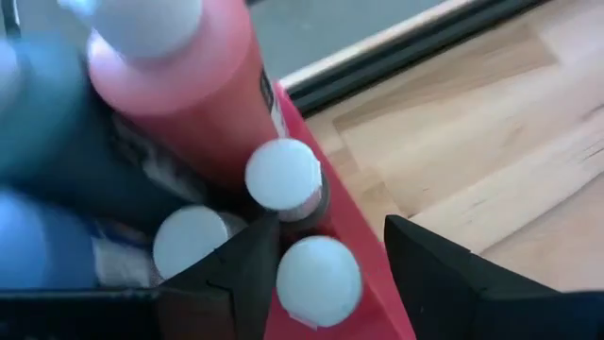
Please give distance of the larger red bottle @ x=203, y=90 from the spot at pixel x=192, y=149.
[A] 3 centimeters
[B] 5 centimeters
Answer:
[A] 3 centimeters
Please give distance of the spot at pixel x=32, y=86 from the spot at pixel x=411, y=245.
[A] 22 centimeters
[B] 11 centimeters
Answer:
[B] 11 centimeters
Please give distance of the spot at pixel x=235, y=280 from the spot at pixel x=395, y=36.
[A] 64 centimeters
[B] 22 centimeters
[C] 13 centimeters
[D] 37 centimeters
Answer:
[B] 22 centimeters
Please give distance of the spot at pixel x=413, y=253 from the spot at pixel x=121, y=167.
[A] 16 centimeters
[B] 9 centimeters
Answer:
[B] 9 centimeters
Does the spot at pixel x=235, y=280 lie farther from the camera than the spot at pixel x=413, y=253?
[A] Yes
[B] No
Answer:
[B] No
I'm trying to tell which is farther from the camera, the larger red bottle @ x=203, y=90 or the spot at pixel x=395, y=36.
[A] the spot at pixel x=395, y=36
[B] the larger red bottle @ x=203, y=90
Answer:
[A] the spot at pixel x=395, y=36
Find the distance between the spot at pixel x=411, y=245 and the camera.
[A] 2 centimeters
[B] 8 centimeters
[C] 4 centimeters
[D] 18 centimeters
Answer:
[B] 8 centimeters
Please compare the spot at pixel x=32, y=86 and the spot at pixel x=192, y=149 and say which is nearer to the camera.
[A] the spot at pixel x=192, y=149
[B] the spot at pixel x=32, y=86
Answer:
[B] the spot at pixel x=32, y=86
